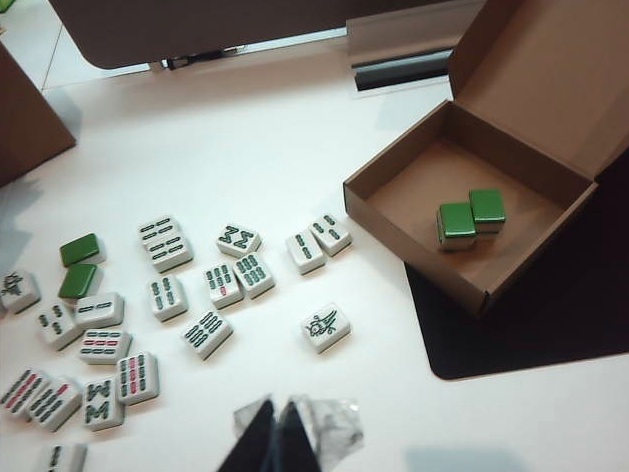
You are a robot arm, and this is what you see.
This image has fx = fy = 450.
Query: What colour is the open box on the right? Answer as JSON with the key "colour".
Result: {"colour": "brown"}
Query: how far is it the mahjong tiles at pixel [471, 216] to the desk at pixel [294, 127]
Round it.
Result: 30cm
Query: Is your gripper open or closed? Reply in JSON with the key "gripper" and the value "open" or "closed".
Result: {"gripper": "closed"}
Query: Which is the more faraway one, the desk at pixel [294, 127] or point [290, 377]?
Result: The desk at pixel [294, 127]
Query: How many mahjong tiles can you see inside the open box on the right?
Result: Two tiles
Query: Which sits further from the lens, point [246, 13] or the mahjong tiles at pixel [471, 216]?
Result: Point [246, 13]
